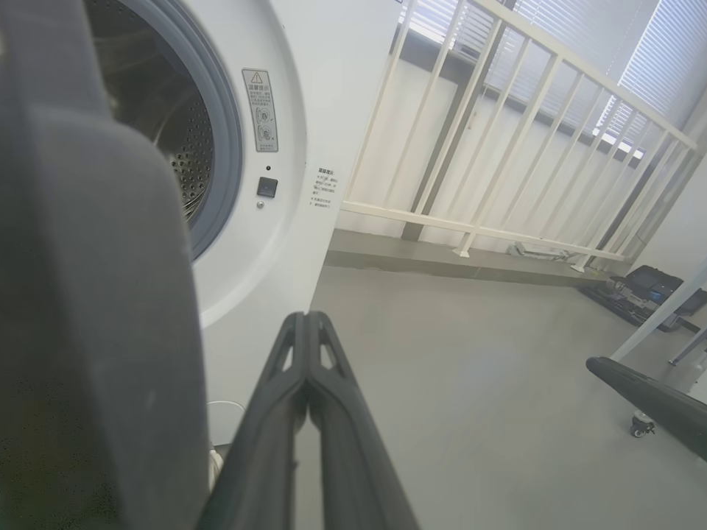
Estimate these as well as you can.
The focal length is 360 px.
**Question:** Distance from camera to the spot at [320, 181]: does it exceed 70 centimeters?
**Answer:** No

**Question:** Distance from camera to the spot at [373, 150]: does it exceed 70 centimeters?
**Answer:** Yes

**Question:** Distance from camera to the spot at [384, 183]: does it exceed 100 centimeters?
**Answer:** Yes

